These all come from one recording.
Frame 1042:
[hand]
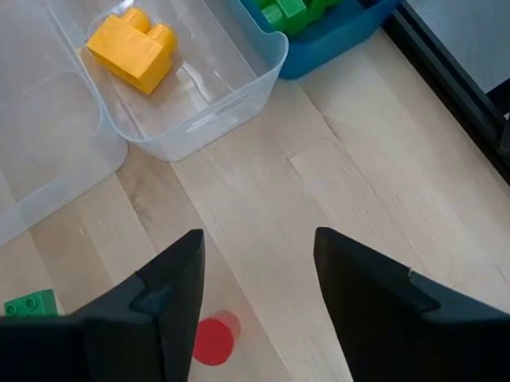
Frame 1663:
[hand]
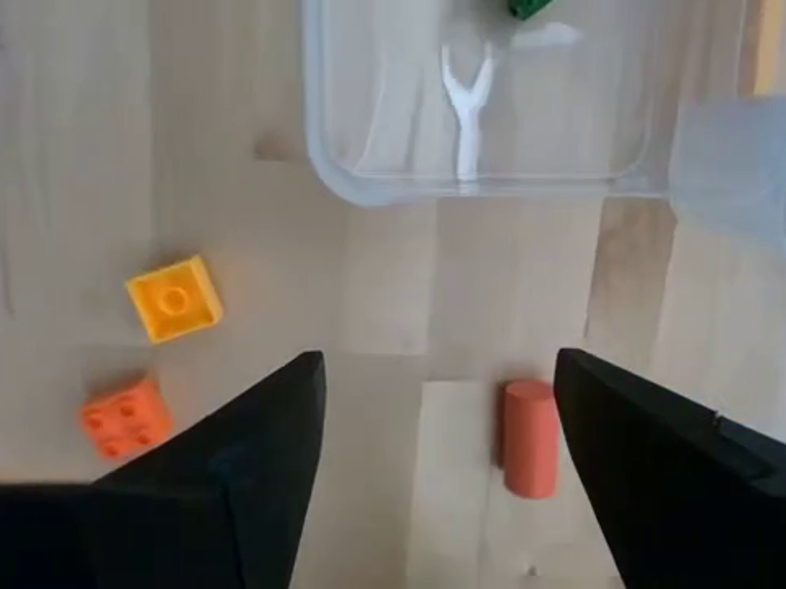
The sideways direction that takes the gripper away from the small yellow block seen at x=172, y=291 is right.
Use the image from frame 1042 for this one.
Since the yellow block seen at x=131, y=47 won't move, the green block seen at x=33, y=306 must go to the right in the image to meet it.
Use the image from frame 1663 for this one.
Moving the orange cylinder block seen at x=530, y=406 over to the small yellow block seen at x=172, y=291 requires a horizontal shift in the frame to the left.
